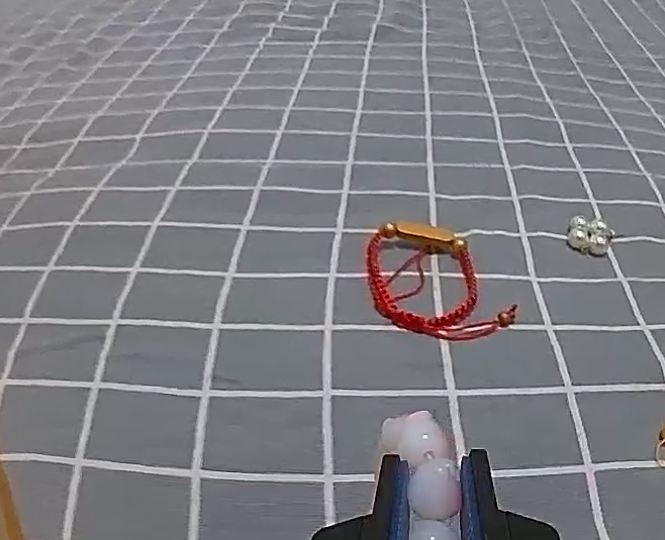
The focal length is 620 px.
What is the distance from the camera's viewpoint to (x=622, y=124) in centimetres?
44.9

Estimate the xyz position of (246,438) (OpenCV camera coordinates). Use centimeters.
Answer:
(-3.5, 6.4, 23.4)

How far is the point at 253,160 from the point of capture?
389mm

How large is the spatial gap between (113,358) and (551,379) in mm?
191

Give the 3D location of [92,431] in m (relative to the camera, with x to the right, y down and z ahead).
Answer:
(-0.100, 0.063, 0.236)

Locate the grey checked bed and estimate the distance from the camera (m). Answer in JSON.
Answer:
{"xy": [234, 91], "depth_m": 0.477}

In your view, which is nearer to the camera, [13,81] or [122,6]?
[13,81]

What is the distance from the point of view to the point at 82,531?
20.5 cm

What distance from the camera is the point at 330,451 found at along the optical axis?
0.229 metres

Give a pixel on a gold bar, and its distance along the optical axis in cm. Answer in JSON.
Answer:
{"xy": [424, 236], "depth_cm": 31.0}

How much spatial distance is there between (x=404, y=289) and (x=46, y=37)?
55.2 centimetres

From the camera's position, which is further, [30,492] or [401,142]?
[401,142]

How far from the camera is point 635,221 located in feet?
1.127

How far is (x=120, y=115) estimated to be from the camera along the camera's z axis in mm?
451

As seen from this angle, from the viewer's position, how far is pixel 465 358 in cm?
25.9

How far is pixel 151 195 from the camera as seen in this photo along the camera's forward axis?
361 millimetres

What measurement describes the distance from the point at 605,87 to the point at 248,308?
1.336ft

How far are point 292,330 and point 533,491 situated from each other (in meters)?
0.124

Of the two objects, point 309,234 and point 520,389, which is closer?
point 520,389
